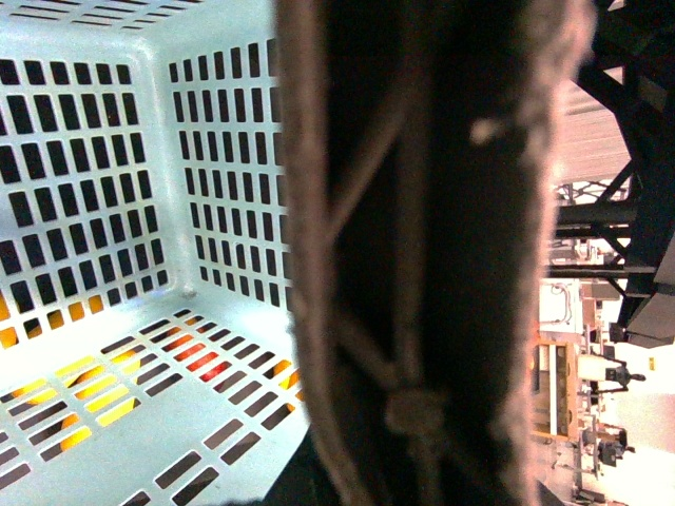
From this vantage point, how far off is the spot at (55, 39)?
0.248 metres.

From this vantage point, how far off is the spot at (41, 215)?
0.267 metres.

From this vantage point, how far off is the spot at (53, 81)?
0.254 metres.

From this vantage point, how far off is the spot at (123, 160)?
0.298 metres.

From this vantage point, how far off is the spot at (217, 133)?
0.287 metres.

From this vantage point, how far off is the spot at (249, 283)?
0.318 metres.

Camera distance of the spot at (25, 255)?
0.266 metres.

